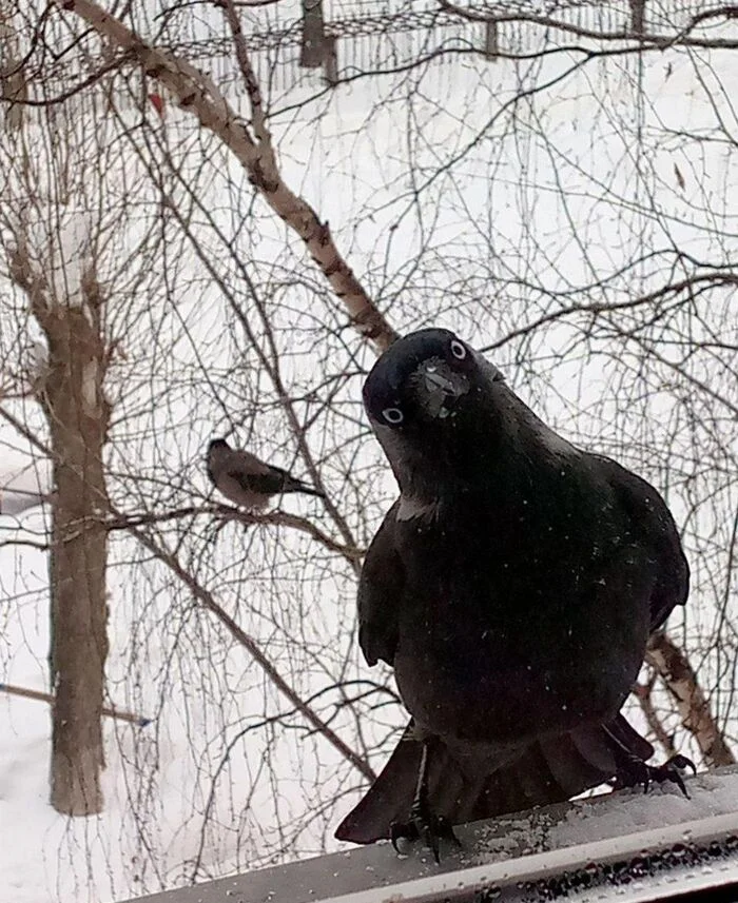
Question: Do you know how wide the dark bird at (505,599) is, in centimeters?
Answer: 15.7

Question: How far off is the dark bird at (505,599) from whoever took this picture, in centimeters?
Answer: 78.8

